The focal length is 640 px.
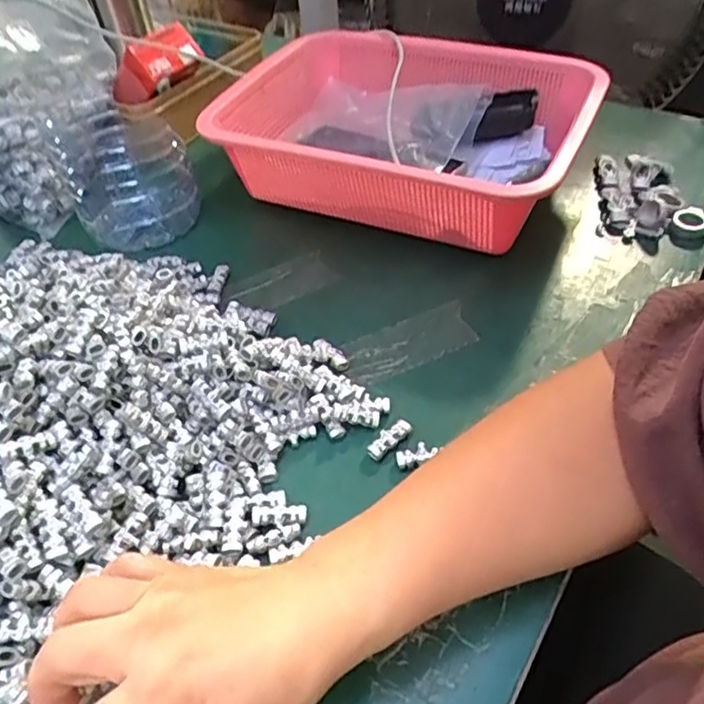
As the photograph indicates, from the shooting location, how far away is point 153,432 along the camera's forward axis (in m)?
0.364

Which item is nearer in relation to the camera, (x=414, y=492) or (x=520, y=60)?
(x=414, y=492)

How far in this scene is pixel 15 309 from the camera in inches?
15.16

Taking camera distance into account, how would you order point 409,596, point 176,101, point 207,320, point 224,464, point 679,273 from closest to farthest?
1. point 409,596
2. point 224,464
3. point 207,320
4. point 679,273
5. point 176,101

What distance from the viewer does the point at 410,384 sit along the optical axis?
1.370 ft

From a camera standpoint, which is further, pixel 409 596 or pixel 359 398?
pixel 359 398

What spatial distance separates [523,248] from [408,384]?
153 millimetres

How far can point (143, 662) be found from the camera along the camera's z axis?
24.1cm

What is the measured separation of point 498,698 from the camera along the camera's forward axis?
0.289m

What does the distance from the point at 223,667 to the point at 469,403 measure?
22.0cm

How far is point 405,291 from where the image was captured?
1.604ft

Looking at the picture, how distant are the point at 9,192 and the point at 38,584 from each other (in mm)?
378

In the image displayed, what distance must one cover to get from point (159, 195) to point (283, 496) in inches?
13.15

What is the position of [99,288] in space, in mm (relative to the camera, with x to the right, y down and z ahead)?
(-171, -43, 429)

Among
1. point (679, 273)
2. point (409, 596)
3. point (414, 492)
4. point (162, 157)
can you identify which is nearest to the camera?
point (409, 596)

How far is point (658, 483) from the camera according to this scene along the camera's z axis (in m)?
0.283

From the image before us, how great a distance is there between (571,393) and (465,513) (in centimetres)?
8.6

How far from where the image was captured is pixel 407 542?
27.4 cm

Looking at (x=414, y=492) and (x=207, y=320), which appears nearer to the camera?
(x=414, y=492)

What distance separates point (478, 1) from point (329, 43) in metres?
0.157

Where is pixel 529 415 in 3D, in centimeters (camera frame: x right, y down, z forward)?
(8.9, 3.2, 31.7)

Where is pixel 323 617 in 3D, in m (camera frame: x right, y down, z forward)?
(-0.012, 0.107, 0.257)

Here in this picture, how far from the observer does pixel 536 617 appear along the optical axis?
0.311 m
